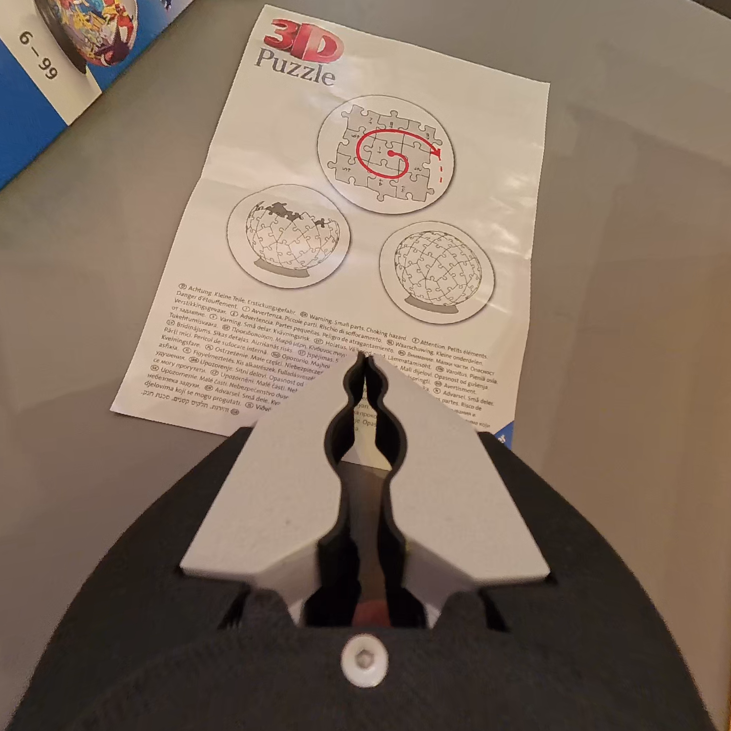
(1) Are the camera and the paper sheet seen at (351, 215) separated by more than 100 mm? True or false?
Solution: True
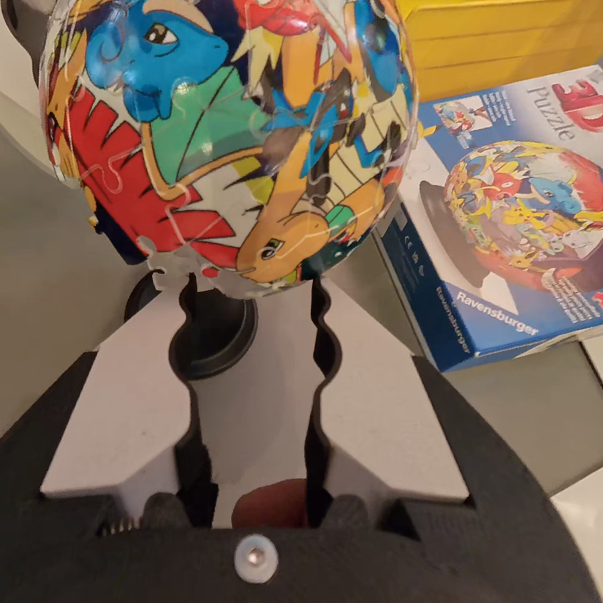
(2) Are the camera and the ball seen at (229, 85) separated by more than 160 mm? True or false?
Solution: False
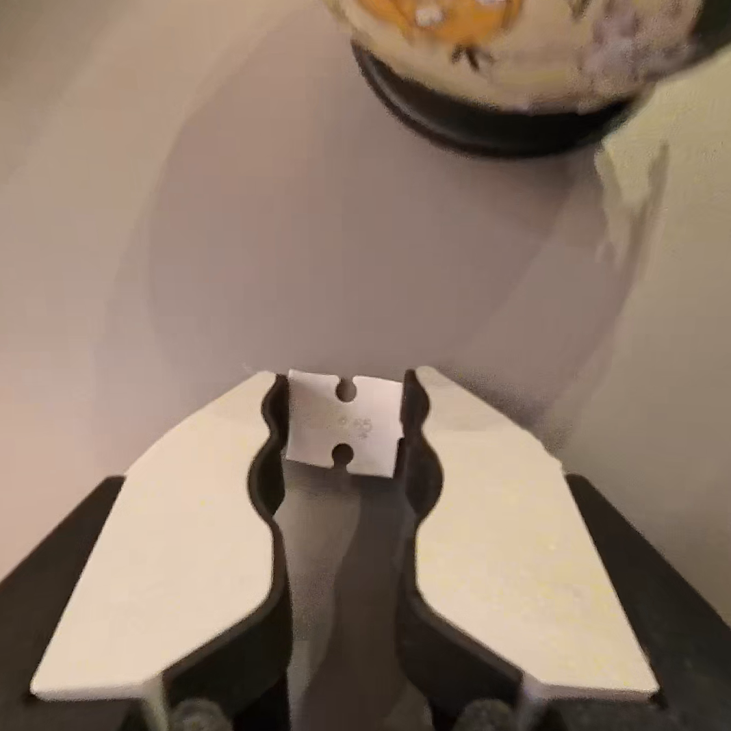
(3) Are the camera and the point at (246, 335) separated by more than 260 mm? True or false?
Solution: False
